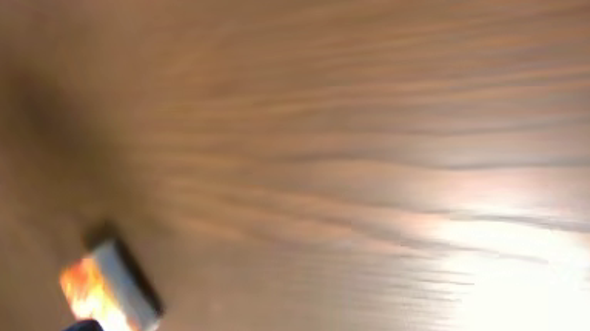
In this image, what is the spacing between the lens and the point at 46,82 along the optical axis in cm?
37.3

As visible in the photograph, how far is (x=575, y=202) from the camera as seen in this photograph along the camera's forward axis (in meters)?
0.199

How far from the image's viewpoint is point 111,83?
335 millimetres

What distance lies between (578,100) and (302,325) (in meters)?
0.209

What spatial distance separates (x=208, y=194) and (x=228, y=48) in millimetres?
96

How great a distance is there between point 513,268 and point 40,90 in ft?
1.120

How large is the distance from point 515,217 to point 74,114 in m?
0.301

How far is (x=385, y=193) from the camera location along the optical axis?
0.250 m

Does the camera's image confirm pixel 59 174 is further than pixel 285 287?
Yes

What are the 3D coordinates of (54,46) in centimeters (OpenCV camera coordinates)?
(-16.1, -8.0, 35.4)

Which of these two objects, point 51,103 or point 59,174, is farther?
point 59,174

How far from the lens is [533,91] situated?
7.66 inches

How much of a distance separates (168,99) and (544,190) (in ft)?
0.714

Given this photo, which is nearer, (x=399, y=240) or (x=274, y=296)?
(x=399, y=240)

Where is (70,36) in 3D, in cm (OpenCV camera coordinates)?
(-14.5, -8.5, 34.2)

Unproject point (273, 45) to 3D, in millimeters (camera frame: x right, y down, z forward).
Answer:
(-10, -61, 257)

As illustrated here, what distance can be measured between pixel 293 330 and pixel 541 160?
191mm

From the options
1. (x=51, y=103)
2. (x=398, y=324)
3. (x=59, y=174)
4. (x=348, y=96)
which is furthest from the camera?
(x=59, y=174)

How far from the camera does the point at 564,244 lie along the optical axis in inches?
8.16

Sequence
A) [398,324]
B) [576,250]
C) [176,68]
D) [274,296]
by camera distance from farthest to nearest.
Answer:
[274,296]
[176,68]
[398,324]
[576,250]

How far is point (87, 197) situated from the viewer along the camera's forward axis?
39.6 cm

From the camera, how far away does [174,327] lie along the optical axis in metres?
0.393

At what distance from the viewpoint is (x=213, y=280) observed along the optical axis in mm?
348
